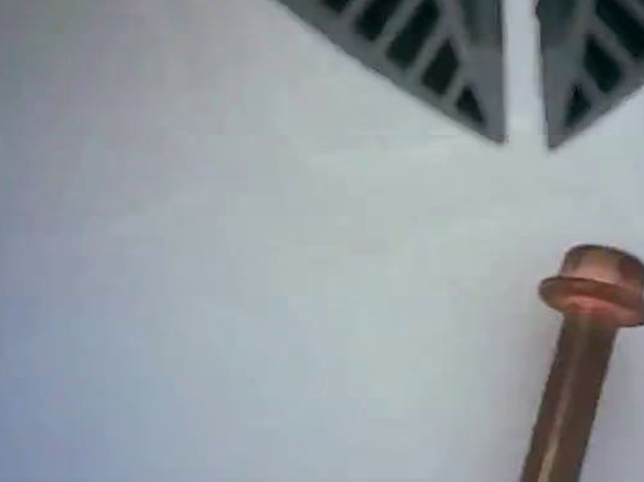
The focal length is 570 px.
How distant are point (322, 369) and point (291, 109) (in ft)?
0.358

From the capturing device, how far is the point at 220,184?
0.226 m

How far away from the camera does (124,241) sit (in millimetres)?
236

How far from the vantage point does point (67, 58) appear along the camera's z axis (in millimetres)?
217

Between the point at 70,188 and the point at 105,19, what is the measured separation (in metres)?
0.066

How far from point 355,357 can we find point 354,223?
5.9cm

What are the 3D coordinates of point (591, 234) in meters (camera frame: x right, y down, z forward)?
(0.102, -0.003, 0.215)

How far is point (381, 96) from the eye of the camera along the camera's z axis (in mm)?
209

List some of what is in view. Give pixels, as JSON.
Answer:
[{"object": "bolt", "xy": [582, 382]}]

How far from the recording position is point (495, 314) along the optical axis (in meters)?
0.229

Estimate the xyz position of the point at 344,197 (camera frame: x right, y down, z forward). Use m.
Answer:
(0.009, -0.017, 0.222)

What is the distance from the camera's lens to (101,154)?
227mm

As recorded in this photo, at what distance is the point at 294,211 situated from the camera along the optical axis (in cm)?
22.6

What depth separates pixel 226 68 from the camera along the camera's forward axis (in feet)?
0.697

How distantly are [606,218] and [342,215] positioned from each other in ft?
0.323
